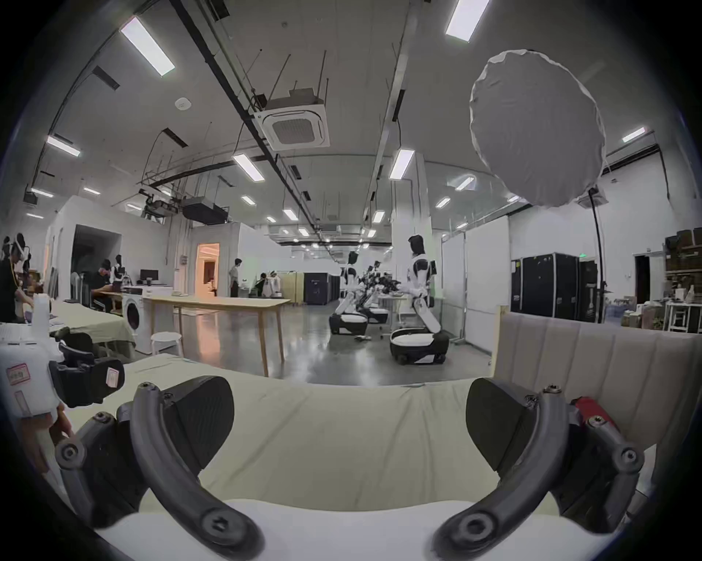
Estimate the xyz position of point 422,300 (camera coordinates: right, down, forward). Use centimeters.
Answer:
(85.5, 23.1, 237.6)

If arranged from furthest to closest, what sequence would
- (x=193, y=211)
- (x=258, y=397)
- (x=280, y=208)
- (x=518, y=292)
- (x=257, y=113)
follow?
(x=280, y=208) → (x=193, y=211) → (x=518, y=292) → (x=257, y=113) → (x=258, y=397)

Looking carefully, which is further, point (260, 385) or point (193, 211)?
point (193, 211)

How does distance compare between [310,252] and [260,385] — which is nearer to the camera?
[260,385]

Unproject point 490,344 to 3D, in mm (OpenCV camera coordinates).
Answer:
(1839, 852, 2267)

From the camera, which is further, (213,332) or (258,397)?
(213,332)

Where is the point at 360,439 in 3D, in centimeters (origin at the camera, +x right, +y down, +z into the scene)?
(2.9, 48.6, 51.2)

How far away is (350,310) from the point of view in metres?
4.253

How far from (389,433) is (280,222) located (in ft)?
28.769

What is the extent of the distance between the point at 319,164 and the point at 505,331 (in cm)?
739.6

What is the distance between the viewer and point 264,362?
171.2 centimetres

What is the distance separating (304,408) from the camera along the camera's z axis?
0.687m

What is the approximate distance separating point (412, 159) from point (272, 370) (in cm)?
676.5

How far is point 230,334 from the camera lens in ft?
11.729

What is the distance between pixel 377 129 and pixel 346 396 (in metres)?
6.036

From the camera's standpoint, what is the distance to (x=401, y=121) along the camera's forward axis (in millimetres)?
4284

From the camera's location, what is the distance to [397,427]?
0.569 meters

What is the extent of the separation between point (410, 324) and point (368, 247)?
15.968 ft

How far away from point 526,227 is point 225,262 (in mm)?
10628

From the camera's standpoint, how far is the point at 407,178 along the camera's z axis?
18.985ft

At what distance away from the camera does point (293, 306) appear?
25.274ft

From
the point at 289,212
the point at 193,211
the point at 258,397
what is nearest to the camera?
the point at 258,397

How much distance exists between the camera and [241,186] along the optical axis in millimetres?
7360
